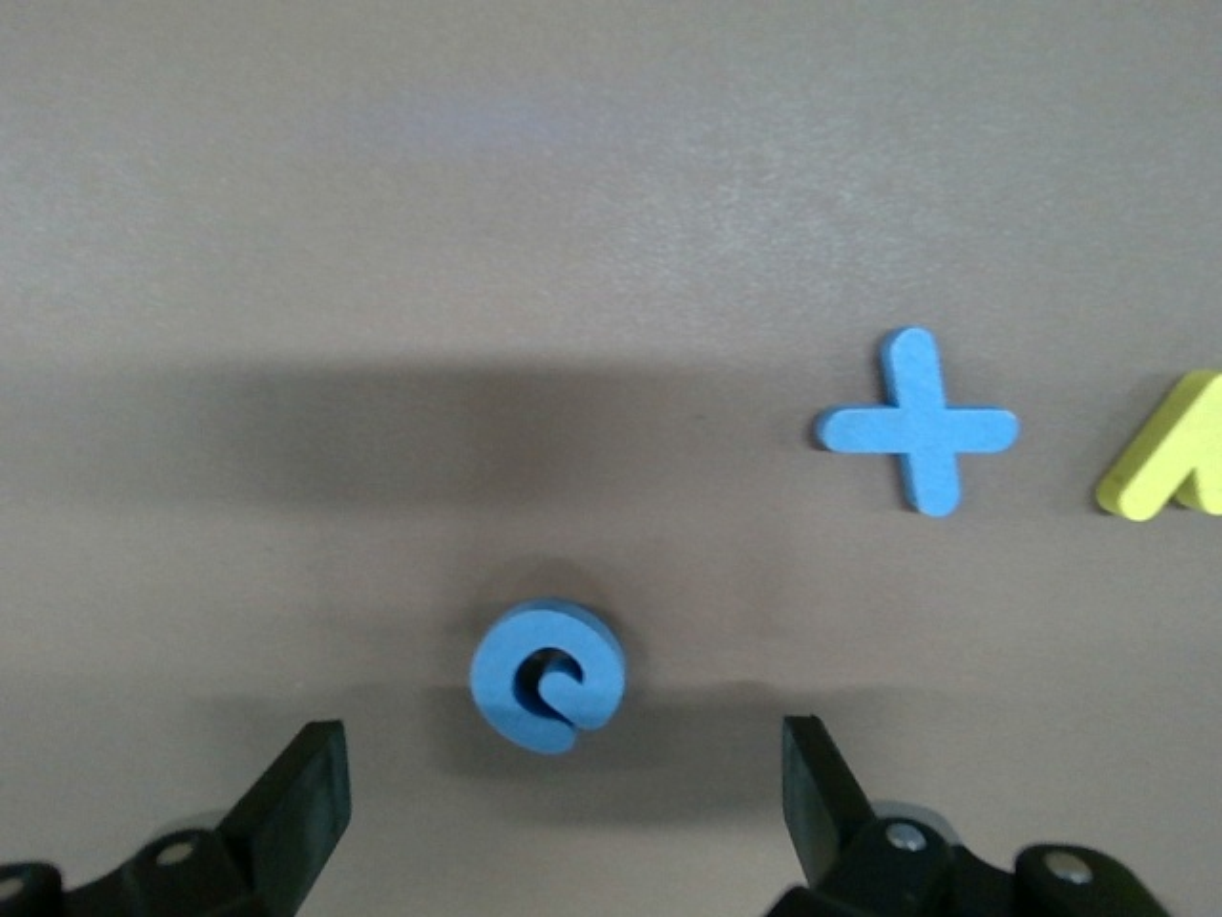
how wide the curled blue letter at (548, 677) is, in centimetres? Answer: The curled blue letter at (548, 677): about 3.2 centimetres.
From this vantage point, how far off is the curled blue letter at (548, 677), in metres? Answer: 0.149 metres, roughly.
